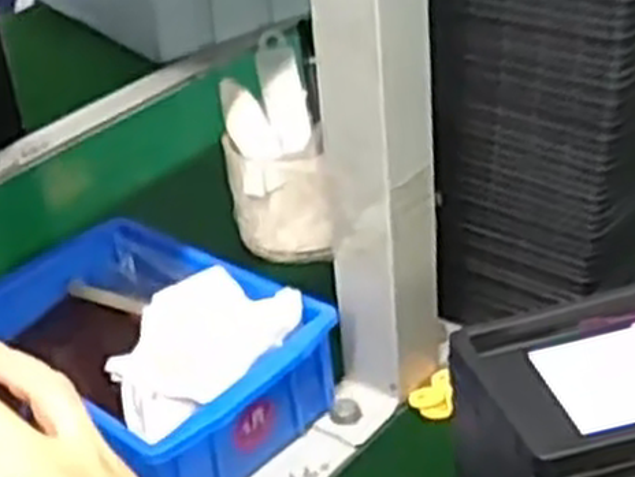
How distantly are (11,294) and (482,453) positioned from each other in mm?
321

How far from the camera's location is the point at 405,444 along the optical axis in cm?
57.9

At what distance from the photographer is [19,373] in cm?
36.5

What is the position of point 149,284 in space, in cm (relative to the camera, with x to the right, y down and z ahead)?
(-10.8, 3.0, 68.0)

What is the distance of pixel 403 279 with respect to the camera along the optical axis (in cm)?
58.7

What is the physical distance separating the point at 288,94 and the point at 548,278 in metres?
0.181

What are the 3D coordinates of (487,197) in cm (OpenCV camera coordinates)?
(9.5, -2.3, 60.0)

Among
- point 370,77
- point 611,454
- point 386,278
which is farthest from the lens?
point 386,278

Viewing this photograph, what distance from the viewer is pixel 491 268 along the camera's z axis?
619 mm

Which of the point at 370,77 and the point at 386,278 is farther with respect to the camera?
the point at 386,278

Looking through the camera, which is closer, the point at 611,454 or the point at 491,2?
the point at 611,454

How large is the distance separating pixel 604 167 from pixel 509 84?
0.214ft

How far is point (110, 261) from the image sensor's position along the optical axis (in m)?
0.681

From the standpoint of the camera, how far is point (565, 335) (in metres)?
0.491

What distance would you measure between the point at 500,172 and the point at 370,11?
0.476ft

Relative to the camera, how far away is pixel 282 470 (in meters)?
0.567

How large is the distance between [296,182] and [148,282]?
0.162 m

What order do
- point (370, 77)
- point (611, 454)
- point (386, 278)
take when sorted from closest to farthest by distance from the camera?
point (611, 454)
point (370, 77)
point (386, 278)

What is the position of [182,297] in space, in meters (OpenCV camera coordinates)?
(-0.079, 0.034, 0.616)

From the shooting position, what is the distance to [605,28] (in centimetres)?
52.1

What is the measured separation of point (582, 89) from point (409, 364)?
17.8 cm

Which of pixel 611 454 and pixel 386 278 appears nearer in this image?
pixel 611 454

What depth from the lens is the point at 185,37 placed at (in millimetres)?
1090
